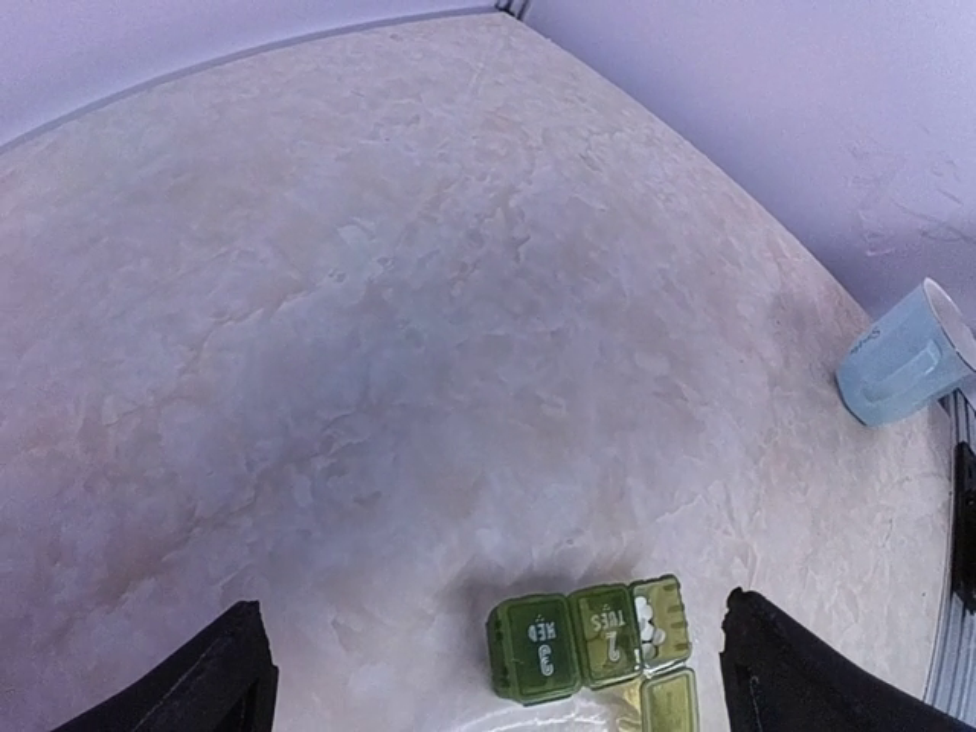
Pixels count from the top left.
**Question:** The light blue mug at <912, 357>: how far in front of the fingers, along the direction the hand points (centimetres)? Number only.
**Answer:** 20.8

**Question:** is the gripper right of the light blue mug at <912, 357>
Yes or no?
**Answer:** no

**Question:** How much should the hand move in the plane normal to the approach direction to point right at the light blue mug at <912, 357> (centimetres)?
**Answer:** 29.9 to the right, 3.9 down

